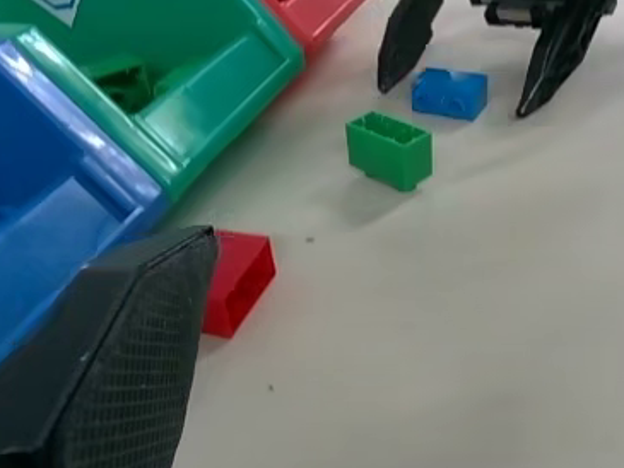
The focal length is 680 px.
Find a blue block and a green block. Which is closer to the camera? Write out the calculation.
Blue block: at (457, 96), depth: about 30.7 cm
Green block: at (388, 149), depth: about 25.9 cm
Comparison: 25.9 < 30.7
Closer to the camera: green block
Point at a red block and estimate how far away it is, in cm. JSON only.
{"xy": [245, 272], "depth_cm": 20.6}
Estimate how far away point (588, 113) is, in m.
0.31
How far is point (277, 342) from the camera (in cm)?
19.9
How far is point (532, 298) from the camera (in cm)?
20.8
